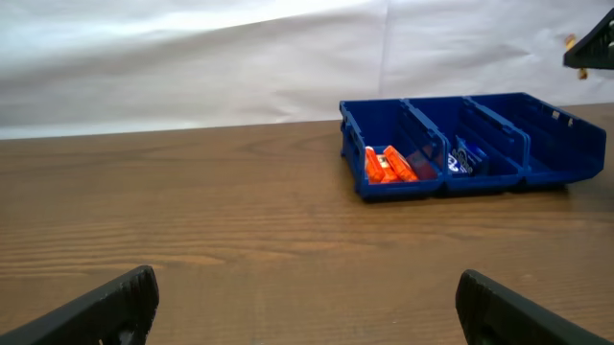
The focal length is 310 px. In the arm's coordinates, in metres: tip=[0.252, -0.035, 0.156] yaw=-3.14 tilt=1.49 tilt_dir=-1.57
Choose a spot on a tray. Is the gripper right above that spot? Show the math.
Tray: at (527, 179)
Spot straight below the gripper: below the picture
Error right in the picture ≈ 0.257 m
Error up in the picture ≈ 0.271 m
Picture right, in the arm's axes = (cos(yaw), sin(yaw)) = (cos(-3.14), sin(-3.14)) = (-1.000, -0.002)
Picture up, in the arm's axes = (-sin(yaw), cos(yaw)) = (0.002, -1.000)
Move = error right × picture right + error up × picture up = 0.257 × (-1.000, -0.002) + 0.271 × (0.002, -1.000) = (-0.256, -0.272) m
Target = tip + move = (0.252, -0.035) + (-0.256, -0.272) = (-0.004, -0.307) m
Distance to move = √((-0.256)² + (-0.272)²) = 0.374 m
Lined up (within 0.02 m)? 0.374 ≥ 0.02, so no
